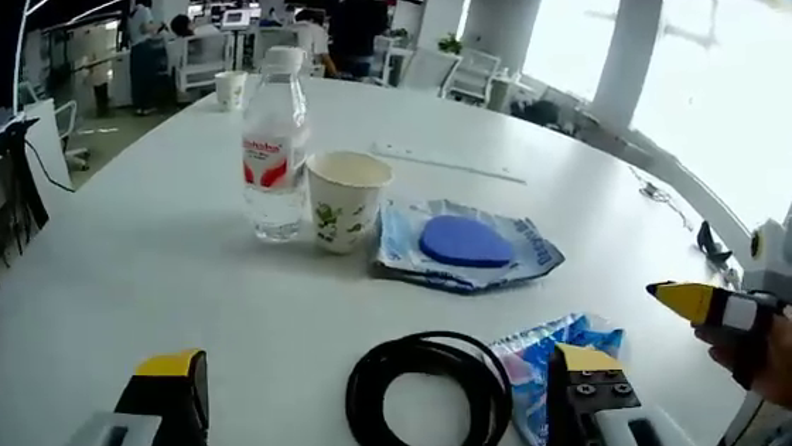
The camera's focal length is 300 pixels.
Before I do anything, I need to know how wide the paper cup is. ~0.057 m
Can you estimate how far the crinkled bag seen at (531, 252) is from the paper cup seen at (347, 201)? ~0.223 m
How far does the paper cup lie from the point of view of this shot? ~0.242 m
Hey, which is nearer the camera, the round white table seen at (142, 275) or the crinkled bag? the round white table
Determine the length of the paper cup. ~0.096 m
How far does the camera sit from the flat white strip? ~0.504 m
